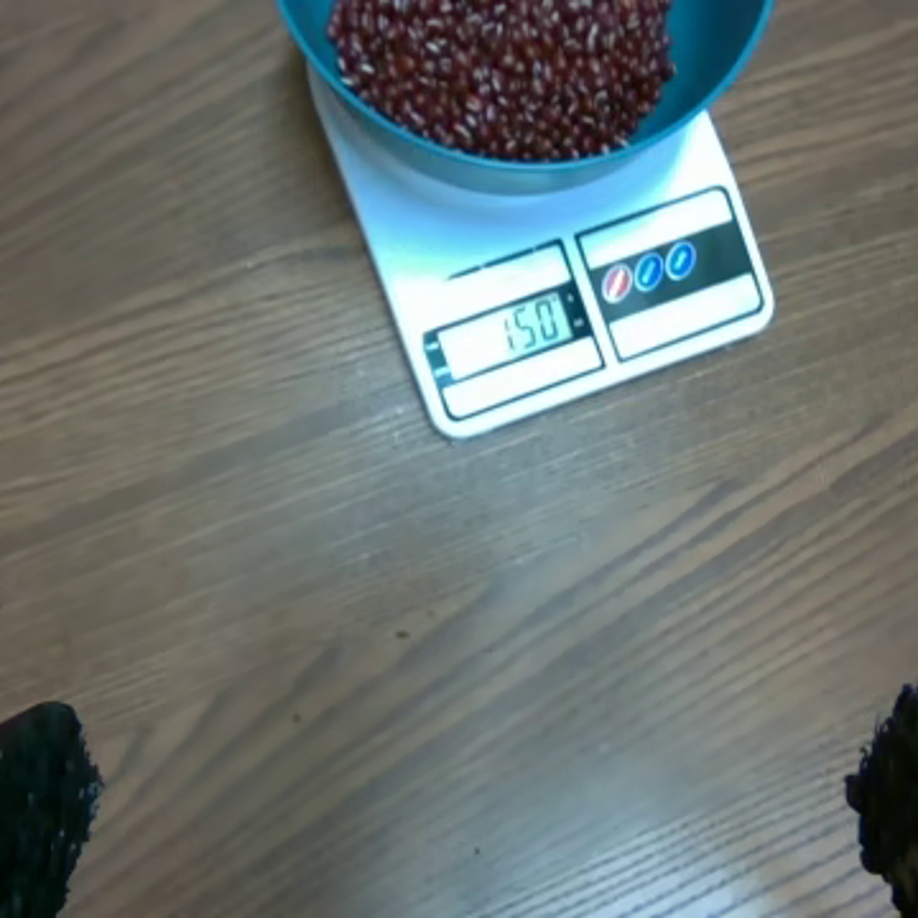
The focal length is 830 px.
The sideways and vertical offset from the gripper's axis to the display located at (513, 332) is 1 cm to the right and 3 cm down.
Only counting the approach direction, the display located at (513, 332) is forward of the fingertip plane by 25 cm.
